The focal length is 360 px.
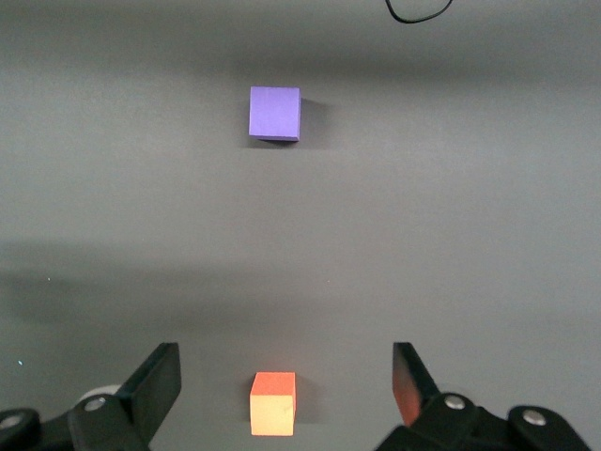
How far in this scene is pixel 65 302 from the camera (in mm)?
566

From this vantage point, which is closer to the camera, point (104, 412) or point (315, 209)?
point (104, 412)

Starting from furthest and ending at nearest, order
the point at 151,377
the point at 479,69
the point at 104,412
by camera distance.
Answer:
the point at 479,69, the point at 151,377, the point at 104,412

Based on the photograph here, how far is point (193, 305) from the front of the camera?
55.7cm

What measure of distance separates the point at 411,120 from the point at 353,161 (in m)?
0.097

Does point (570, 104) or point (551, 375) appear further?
point (551, 375)

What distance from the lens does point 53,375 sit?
58.5 centimetres

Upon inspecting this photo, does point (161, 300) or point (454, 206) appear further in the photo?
point (161, 300)

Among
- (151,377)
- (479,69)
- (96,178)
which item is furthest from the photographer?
(96,178)

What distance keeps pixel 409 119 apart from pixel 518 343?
371mm

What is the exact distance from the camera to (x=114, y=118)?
52.2cm

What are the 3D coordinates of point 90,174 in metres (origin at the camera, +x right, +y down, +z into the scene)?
(-0.315, -0.078, 0.535)

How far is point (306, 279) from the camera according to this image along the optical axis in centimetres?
54.3

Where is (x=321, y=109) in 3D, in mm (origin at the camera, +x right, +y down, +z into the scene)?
(26, -164, 507)

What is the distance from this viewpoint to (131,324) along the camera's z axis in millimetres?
566

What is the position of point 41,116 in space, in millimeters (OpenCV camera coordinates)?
(-382, -161, 526)

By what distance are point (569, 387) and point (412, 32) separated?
0.573 metres

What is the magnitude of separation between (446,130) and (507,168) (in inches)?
4.04

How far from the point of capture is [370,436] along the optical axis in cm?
57.5

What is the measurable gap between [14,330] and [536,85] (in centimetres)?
86.3

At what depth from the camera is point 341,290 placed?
0.543 meters

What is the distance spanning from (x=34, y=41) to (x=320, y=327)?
1.914ft

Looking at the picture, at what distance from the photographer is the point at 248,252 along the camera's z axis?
1.773 ft
